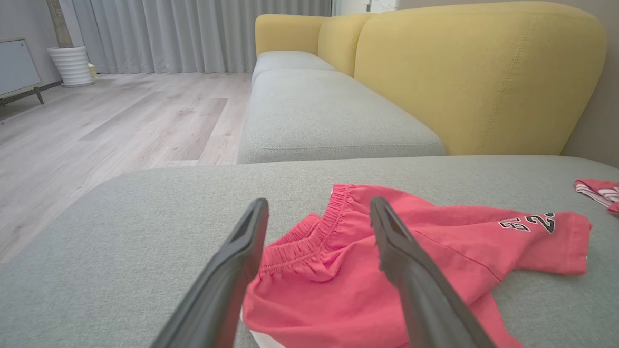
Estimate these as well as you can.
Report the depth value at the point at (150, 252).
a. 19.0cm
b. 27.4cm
b
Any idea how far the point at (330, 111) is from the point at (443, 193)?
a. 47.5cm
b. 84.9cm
a
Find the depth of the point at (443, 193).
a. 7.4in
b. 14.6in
b
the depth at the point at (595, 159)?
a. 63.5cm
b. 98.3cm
a
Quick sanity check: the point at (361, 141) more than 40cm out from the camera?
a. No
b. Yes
b
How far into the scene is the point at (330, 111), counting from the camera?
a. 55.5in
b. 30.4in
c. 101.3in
b
